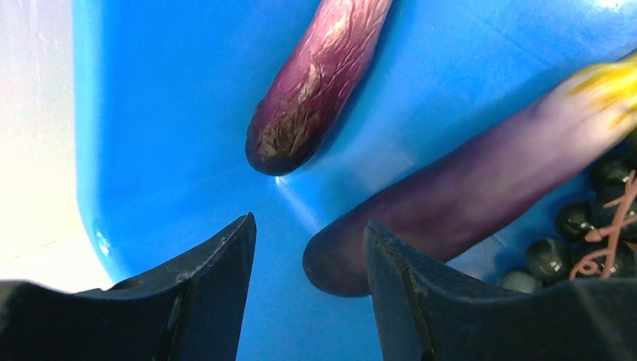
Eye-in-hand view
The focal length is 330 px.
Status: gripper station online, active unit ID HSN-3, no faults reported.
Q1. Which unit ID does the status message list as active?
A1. The active unit ID is HSN-3.

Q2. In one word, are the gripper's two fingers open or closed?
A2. Open

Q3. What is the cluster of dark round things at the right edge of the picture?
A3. A bunch of dark grapes

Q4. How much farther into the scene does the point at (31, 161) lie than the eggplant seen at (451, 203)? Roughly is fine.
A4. approx. 13 centimeters

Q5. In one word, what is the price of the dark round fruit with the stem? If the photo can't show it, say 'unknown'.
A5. Unknown

